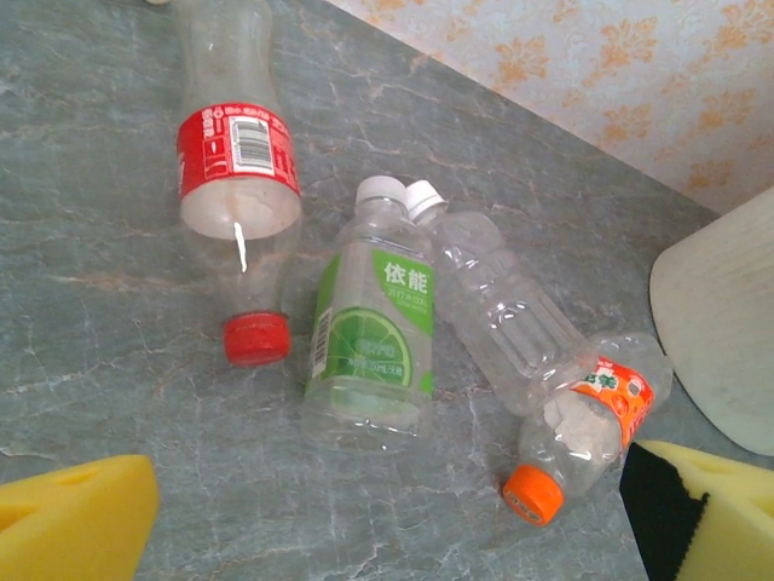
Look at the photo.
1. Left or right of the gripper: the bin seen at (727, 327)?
Right.
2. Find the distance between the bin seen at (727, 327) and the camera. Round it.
38 centimeters.
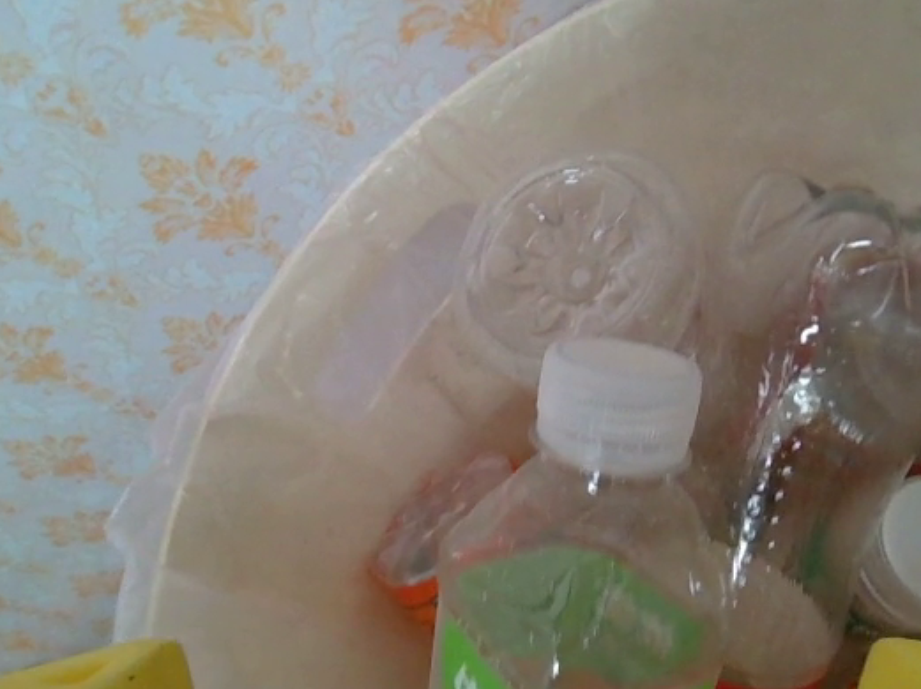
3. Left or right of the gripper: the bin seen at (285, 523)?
Left.
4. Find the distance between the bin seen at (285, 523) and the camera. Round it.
22 centimeters.
